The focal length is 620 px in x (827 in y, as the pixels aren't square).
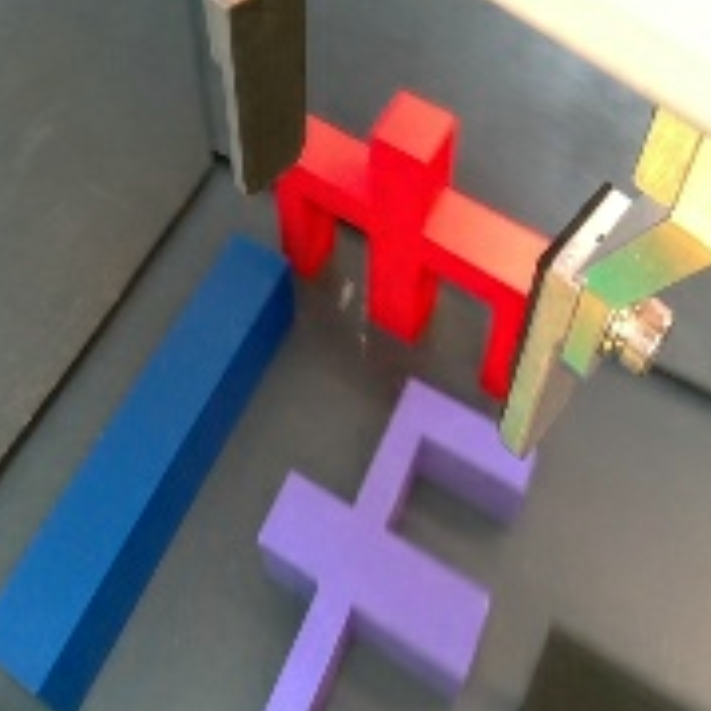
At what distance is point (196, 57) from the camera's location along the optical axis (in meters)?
0.426

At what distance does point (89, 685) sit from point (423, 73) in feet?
1.009

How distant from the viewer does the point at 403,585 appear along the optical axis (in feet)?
0.871

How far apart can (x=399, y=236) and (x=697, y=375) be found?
17.4cm

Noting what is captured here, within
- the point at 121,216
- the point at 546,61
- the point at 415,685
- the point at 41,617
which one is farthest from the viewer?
the point at 121,216

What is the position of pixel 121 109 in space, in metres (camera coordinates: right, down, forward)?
(-0.144, -0.113, 0.383)

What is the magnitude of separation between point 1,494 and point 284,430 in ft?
0.491

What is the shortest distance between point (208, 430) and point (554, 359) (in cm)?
21.6

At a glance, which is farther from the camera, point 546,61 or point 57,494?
point 546,61

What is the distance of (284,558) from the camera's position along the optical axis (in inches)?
10.70

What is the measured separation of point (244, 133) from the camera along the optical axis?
6.00 inches

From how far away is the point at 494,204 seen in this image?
381mm

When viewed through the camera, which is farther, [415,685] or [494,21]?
[494,21]

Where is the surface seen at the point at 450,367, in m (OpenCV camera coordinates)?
(0.054, 0.005, 0.356)

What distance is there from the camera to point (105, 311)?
36.8cm

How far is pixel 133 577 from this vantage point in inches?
11.14

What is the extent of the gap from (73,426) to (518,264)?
0.802 feet

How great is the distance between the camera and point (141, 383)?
0.306 metres

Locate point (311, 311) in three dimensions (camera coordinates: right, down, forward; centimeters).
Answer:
(-2.6, -1.9, 37.6)

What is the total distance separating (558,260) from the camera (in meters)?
0.121

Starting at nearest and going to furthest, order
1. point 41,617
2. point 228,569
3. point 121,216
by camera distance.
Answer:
point 41,617
point 228,569
point 121,216

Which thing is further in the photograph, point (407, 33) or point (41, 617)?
point (407, 33)

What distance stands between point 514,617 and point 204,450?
0.536 ft
